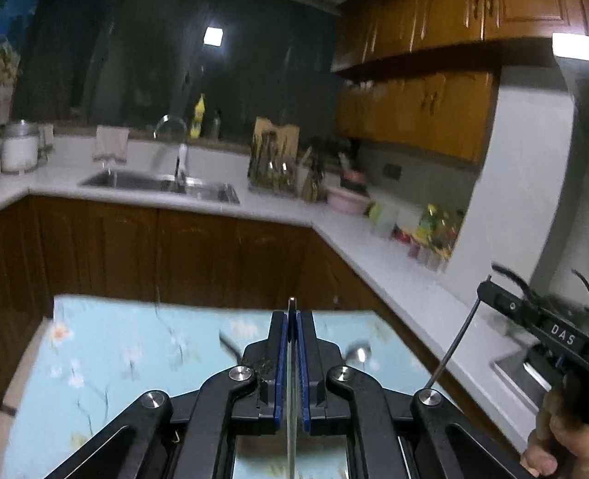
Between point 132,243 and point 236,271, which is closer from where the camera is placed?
point 132,243

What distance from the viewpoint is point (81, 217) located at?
1018 mm

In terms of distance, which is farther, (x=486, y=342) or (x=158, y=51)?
(x=158, y=51)

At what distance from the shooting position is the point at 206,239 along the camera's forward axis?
4.116ft

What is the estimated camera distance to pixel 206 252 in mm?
1277

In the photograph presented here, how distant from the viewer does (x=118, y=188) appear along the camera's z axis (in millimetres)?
1160

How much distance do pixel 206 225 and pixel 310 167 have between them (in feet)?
2.72

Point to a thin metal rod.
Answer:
(291, 405)

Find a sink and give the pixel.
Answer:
(165, 185)

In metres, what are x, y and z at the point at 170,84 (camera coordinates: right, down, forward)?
(-0.800, -1.012, 1.518)

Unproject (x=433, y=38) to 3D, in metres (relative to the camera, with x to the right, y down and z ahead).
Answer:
(0.564, -0.814, 0.826)

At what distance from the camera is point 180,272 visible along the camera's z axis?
4.179ft

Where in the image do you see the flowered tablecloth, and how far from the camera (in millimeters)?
(119, 359), 389 millimeters

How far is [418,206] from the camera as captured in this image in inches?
56.56

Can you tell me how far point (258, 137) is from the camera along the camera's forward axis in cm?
152.3

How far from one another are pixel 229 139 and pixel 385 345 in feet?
5.14

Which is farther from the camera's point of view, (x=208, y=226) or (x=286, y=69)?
(x=286, y=69)

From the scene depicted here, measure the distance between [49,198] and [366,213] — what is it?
177.8cm

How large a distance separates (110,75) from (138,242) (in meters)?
1.24

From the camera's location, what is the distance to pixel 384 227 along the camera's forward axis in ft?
4.41
